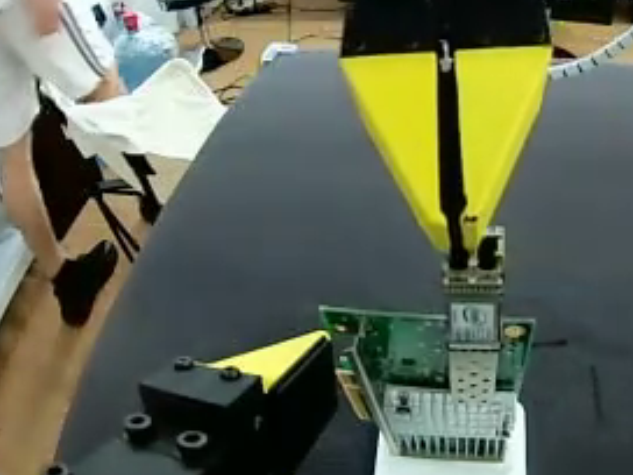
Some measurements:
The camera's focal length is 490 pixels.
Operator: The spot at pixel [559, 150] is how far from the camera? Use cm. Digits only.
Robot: 38.9
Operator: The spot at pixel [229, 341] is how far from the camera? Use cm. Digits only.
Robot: 33.3
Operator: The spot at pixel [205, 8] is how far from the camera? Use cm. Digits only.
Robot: 276.1
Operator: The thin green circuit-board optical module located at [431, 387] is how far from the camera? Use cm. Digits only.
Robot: 16.7
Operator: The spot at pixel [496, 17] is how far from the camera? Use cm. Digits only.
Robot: 10.2
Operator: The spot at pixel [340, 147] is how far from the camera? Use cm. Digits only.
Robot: 44.8
